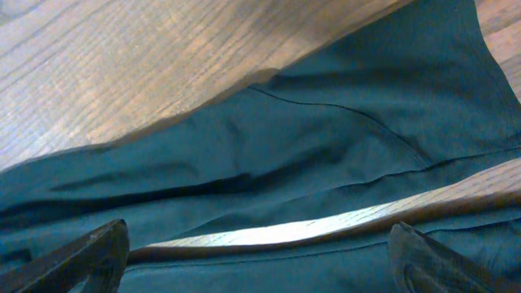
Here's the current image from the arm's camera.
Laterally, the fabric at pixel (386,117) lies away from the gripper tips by ninety-two millimetres to the right.
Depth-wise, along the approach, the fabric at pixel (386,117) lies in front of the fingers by one hundred ten millimetres.
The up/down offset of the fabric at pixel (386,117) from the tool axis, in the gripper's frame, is ten millimetres up.
